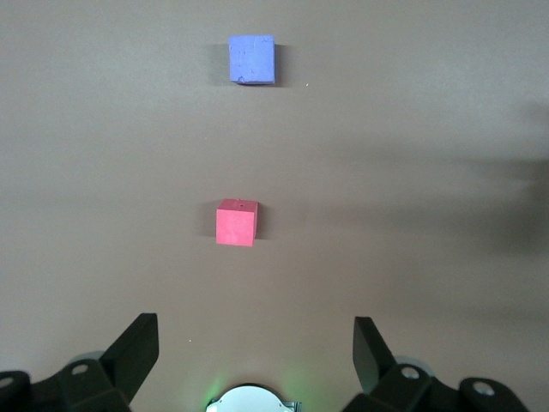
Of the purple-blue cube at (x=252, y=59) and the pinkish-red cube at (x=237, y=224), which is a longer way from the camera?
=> the pinkish-red cube
